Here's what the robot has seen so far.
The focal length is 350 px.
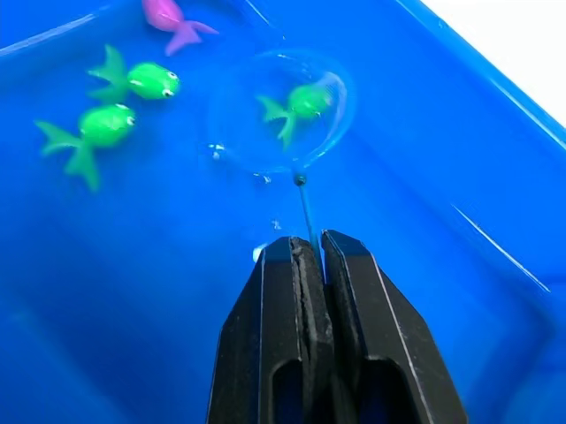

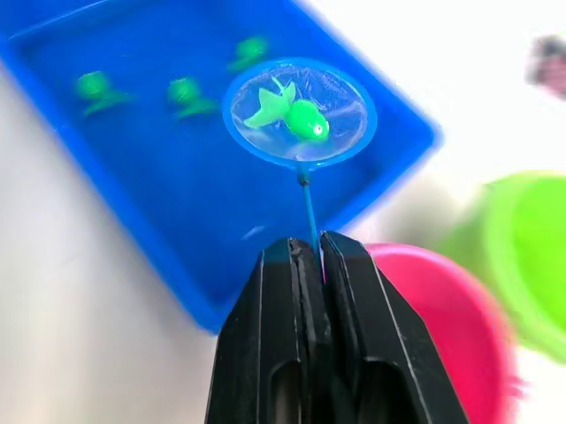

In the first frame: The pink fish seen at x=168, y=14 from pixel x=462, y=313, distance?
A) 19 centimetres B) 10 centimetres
A
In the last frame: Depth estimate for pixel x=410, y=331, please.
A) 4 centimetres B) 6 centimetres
B
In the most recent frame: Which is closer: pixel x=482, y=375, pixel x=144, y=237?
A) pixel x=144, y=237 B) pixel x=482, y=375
B
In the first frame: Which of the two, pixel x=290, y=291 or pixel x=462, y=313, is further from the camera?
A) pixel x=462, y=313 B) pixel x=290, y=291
A
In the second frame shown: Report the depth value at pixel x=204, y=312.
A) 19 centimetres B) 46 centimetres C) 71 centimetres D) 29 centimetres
A
